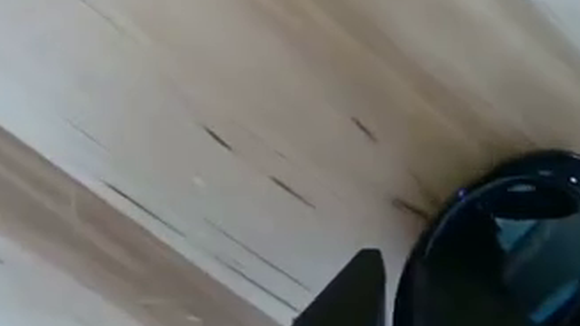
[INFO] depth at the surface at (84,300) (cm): 12
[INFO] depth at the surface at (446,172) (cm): 11
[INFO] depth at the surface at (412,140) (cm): 11
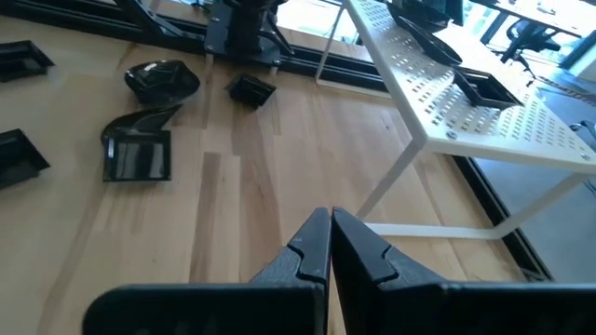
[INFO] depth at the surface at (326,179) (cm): 40
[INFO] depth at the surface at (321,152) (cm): 43
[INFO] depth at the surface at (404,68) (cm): 32
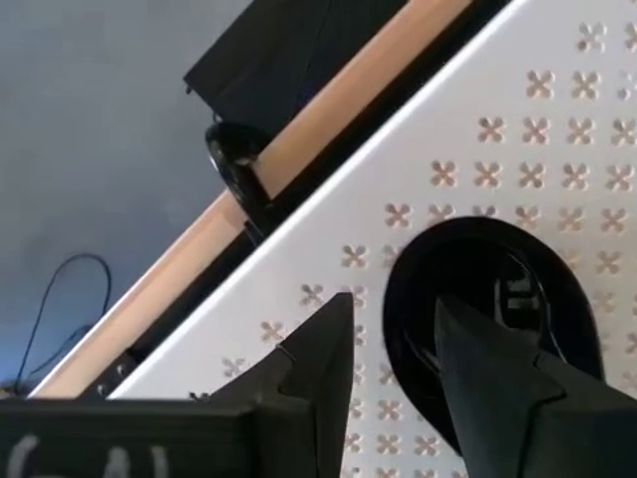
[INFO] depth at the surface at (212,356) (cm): 12
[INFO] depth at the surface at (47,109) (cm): 81
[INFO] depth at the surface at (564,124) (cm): 10
